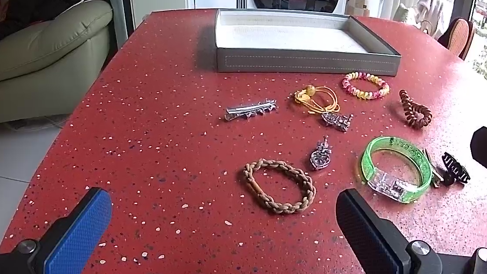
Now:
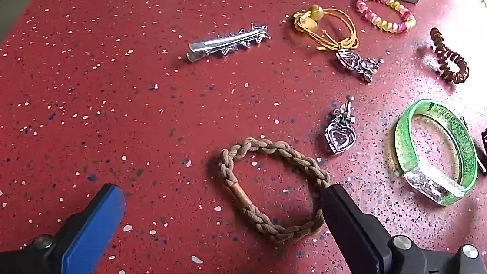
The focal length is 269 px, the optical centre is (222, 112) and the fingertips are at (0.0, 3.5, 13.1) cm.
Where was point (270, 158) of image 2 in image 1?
[275, 171]
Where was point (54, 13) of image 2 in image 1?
[125, 84]
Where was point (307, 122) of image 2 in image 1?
[299, 154]
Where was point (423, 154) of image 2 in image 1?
[385, 172]
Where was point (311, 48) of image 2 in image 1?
[305, 113]
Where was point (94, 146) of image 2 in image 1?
[164, 163]
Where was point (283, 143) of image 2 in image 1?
[283, 162]
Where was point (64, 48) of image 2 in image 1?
[138, 108]
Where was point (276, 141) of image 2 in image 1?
[278, 161]
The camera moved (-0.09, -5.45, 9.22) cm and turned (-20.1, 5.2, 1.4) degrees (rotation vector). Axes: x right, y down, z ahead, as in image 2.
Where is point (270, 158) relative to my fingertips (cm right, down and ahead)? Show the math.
Match in image 1: (275, 171)
Lens distortion: small
With the camera's turn undone = (275, 171) rotated by (20.1, -5.2, -1.4) degrees = (249, 74)
Parallax in y = 74 - 158 = -84 px
Pixels from centre = 74 - 112 = -38 px
Depth = (focal length × move down - pixels from centre × move ahead) / parallax = (269 × (-5.45) - (-38) × 9.22) / (-84) = (-1466.05 - (-350.36)) / (-84) = -1115.69 / (-84) = 13.3 cm
Right of the camera = (x - centre x) × depth / focal length = (270 - 222) × 13.3 / 269 = 2.4 cm
Down from the camera = (y - centre y) × depth / focal length = (158 - 112) × 13.3 / 269 = 2.3 cm
Offset = (right, down, depth) - fingertips = (2.4, 2.3, 13.3) - (0.0, 3.5, 13.1) = (2.4, -1.2, 0.2) cm
Is that point where the fingertips would close? maybe
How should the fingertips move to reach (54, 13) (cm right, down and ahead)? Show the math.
Match in image 1: (125, 84)
Lens distortion: too large to triangulate
Estimated depth ≈ 21.5 cm
Right of the camera ≈ -16.6 cm
Down from the camera ≈ -9.8 cm
Offset = (right, down, depth) - fingertips = (-16.6, -9.8, 21.5) - (0.0, 3.5, 13.1) = (-16.6, -13.3, 8.4) cm
Is that point where the fingertips would close? no
